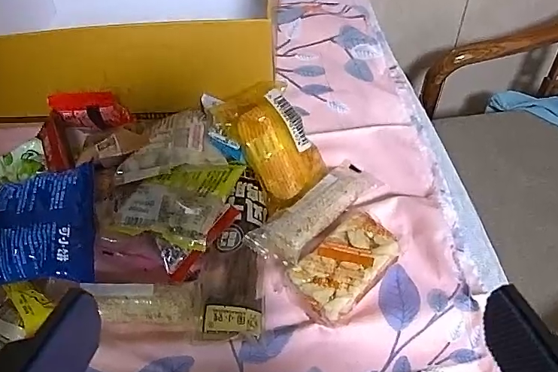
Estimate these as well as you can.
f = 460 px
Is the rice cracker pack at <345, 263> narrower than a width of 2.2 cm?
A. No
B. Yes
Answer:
A
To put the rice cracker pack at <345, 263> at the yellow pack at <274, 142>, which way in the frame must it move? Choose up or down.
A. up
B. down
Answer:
A
